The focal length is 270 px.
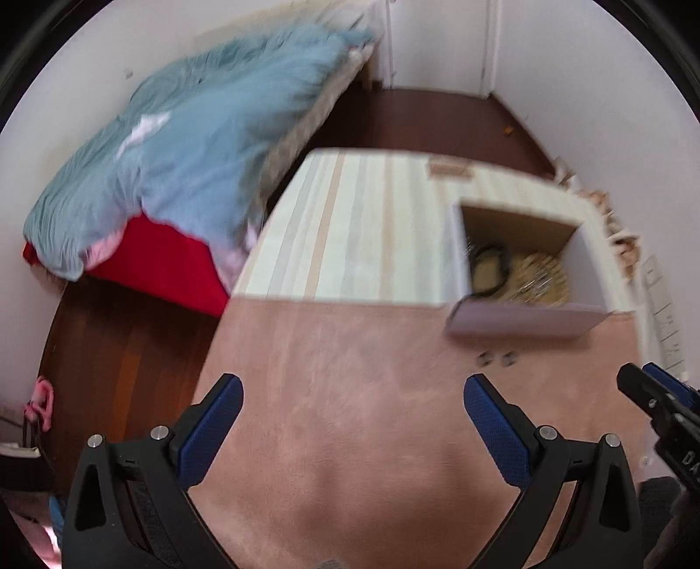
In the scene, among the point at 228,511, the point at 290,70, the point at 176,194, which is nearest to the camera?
the point at 228,511

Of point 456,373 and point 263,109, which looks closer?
point 456,373

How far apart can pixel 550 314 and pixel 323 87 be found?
84.2cm

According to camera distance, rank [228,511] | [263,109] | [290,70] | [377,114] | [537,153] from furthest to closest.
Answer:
[377,114] > [537,153] > [290,70] > [263,109] > [228,511]

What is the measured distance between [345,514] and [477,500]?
118 mm

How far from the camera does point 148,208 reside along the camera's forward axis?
0.300m

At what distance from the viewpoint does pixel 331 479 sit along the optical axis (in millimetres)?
197

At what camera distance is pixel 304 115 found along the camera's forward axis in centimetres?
53.8

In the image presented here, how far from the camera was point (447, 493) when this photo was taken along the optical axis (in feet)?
0.587

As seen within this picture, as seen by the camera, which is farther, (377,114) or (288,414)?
(377,114)

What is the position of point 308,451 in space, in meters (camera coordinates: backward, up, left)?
(-0.211, -0.139, 0.039)

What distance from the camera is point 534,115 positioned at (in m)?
1.056

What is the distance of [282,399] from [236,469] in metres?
0.089

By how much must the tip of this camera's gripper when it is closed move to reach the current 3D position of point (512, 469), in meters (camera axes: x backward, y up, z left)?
(0.070, -0.019, -0.051)

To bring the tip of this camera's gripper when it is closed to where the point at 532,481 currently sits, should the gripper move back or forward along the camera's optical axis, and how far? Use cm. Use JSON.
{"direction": "back", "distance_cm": 8.6}

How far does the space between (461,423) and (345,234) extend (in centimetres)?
25.1

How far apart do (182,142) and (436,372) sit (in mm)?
442

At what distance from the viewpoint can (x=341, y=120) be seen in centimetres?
143.6

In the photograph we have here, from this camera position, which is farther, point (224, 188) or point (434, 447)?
point (224, 188)

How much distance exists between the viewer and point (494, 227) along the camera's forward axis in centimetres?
26.8

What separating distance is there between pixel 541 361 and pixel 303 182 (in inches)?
16.18

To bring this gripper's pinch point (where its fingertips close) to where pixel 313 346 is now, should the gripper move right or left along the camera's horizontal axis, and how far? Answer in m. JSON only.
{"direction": "left", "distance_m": 0.037}

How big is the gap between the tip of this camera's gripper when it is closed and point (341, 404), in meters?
0.119

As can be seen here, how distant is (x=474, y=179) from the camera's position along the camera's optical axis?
372 mm

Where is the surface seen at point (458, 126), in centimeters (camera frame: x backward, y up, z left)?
(-133.2, 106.2, -66.3)

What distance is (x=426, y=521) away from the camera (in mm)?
168

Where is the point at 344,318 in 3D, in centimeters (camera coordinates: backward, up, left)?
(-27.4, -2.1, 0.8)
